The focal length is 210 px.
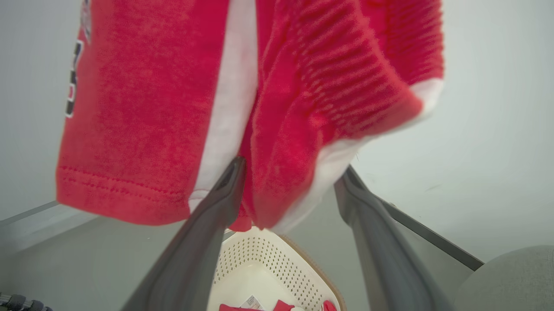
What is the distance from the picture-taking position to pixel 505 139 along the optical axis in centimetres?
43.7

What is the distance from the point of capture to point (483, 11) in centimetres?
38.5

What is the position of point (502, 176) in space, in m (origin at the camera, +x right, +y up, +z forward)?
(0.500, -0.010, 0.460)

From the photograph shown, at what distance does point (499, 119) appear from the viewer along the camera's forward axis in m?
0.433

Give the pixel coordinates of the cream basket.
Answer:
[268, 263]

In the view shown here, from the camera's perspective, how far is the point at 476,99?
0.439 m

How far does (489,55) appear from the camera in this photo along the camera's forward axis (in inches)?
15.93

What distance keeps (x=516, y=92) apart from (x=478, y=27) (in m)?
0.170

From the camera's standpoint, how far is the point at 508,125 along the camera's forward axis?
17.08 inches

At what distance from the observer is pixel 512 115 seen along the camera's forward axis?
43.6cm

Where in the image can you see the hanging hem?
(277, 142)

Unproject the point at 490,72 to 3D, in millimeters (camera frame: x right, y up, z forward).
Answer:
(430, 204, 416)

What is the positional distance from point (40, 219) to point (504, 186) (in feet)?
3.530

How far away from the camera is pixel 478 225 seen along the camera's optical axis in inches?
19.66
